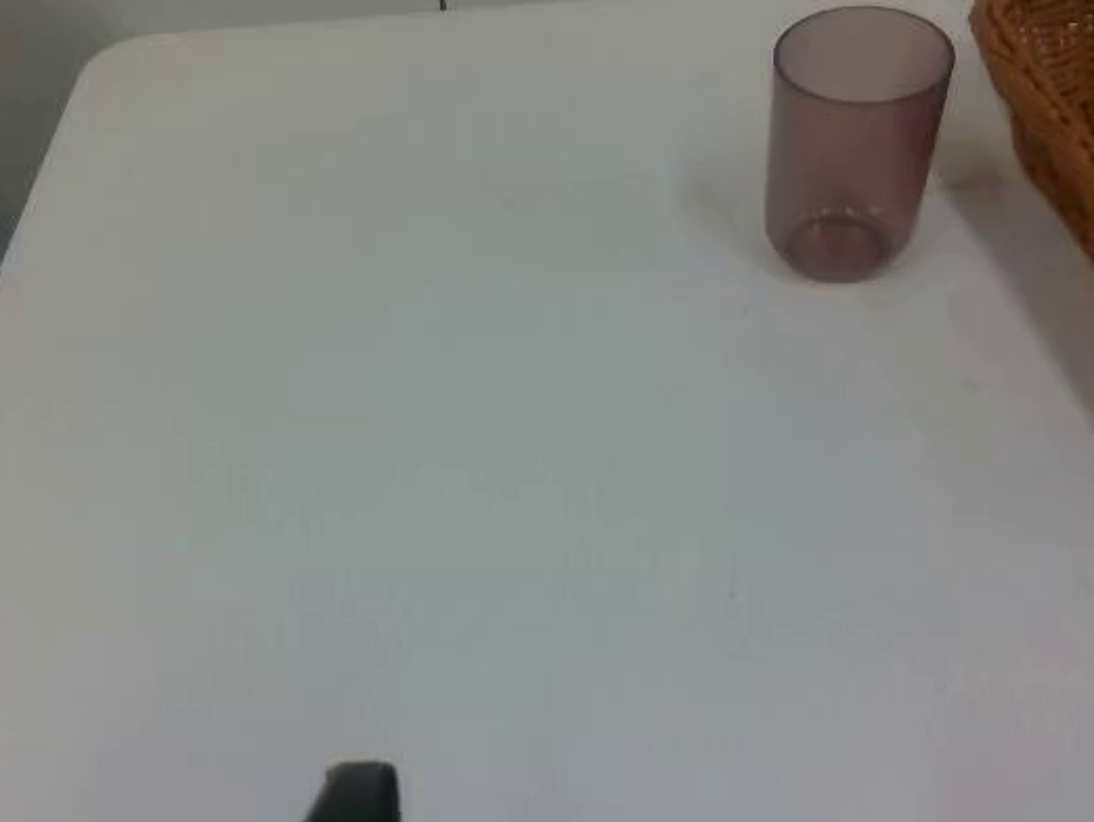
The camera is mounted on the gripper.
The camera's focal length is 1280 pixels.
Prompt: I need the width of the purple cup near [858, 141]. Answer in cm.
Response: approximately 6.4 cm

Prompt: What is the maximum extent of the purple cup near [858, 141]? Answer in cm.
Response: approximately 11.1 cm

Prompt: Estimate how far from the lens the basket near [1042, 82] is. Answer in cm.
Response: approximately 53.1 cm

Prompt: Where along the depth axis is the purple cup near [858, 141], counting from the camera? Answer in cm.
Response: approximately 50.8 cm

